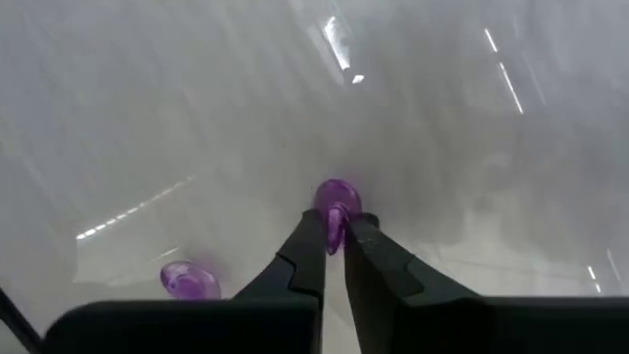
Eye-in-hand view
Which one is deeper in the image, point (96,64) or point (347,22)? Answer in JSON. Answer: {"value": "point (96,64)"}
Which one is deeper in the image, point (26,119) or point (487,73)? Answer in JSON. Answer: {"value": "point (26,119)"}
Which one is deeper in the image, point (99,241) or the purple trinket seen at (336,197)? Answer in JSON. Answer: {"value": "point (99,241)"}
